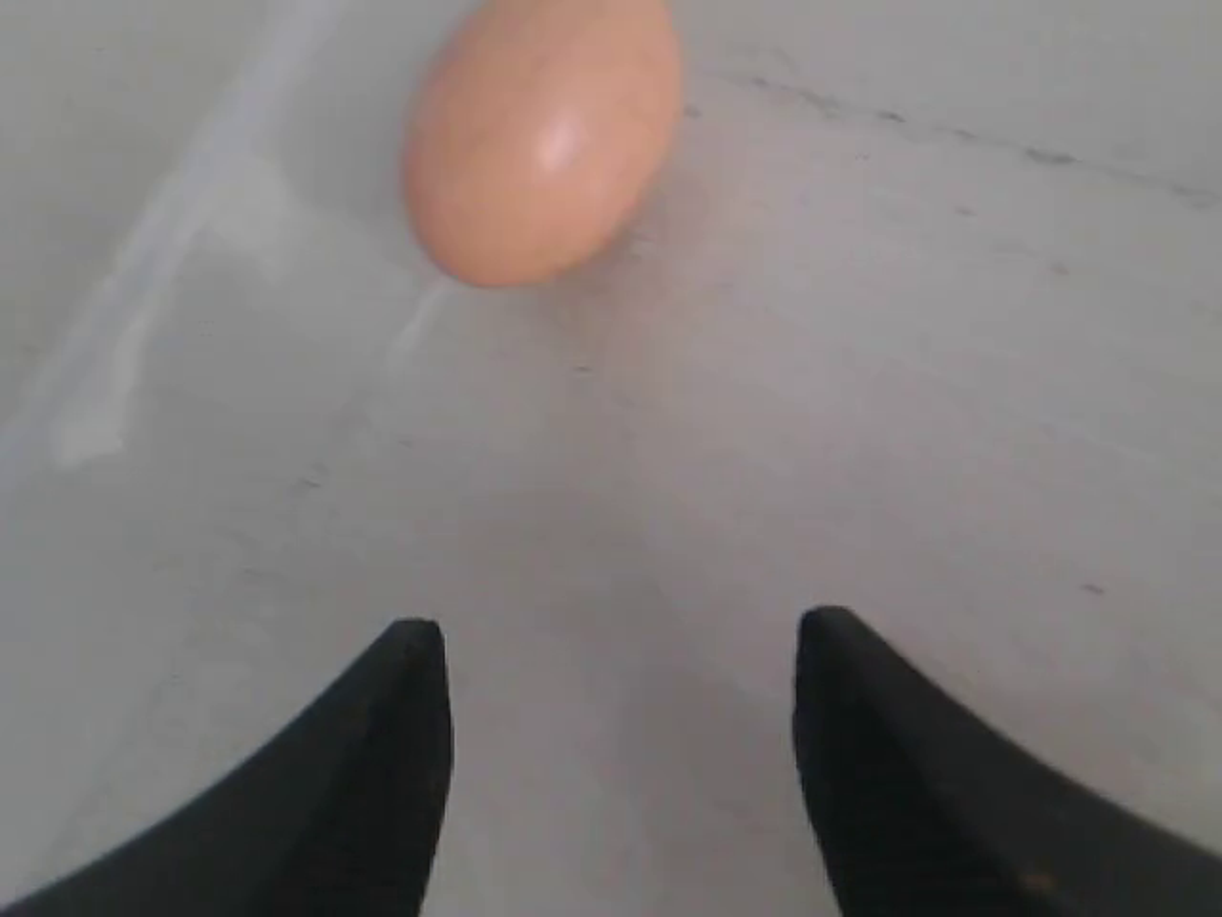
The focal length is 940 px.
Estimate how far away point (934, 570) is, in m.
0.14
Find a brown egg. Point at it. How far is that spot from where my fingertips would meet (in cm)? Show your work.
Where the fingertips would meet: pixel (620, 687), depth ≈ 12.0 cm
Brown egg: pixel (548, 104), depth ≈ 14.8 cm
Forward = object depth - fingertip depth = 14.8 - 12.0 = 2.8 cm
Right of the fingertips ≈ -1.1 cm
Down from the fingertips ≈ -8.4 cm
Straight-line distance = √(forward² + right² + down²) = √(2.8² + (-1.1)² + (-8.4)²) = 8.9 cm
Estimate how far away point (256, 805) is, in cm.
7.7
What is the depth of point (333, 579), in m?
0.19
